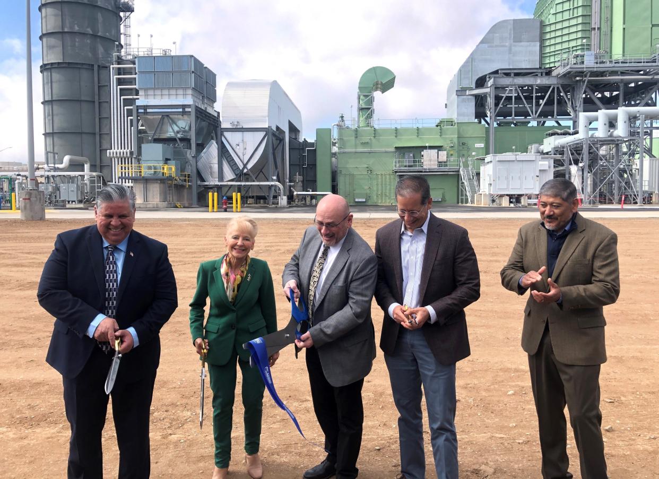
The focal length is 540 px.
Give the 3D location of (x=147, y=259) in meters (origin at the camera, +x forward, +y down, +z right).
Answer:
(3.04, 0.11, -1.03)

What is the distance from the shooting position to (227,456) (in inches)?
138

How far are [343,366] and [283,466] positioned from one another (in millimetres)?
929

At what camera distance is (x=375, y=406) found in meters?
4.77

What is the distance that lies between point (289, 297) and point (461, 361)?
3116 mm

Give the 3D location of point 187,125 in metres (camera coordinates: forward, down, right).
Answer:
(41.12, -8.69, -10.81)

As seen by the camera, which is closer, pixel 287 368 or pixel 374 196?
pixel 287 368

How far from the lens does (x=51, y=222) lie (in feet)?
73.5

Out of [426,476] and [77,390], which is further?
[426,476]

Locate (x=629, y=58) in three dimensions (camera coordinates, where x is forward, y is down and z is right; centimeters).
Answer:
(4634, -1558, 2572)

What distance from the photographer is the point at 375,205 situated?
4772cm

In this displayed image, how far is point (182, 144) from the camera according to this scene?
41500 millimetres

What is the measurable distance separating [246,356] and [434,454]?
131cm

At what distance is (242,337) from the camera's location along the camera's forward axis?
138 inches

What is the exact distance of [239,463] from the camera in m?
3.76

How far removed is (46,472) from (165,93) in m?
40.2

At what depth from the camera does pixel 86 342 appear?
2898mm

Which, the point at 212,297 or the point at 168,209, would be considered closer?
the point at 212,297

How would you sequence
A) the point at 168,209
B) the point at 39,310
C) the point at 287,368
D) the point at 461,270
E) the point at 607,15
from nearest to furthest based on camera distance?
the point at 461,270 → the point at 287,368 → the point at 39,310 → the point at 168,209 → the point at 607,15

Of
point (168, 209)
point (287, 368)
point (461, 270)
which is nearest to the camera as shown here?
point (461, 270)

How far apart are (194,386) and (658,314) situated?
6522 millimetres

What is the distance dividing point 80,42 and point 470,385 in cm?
5278

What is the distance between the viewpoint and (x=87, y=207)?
129ft
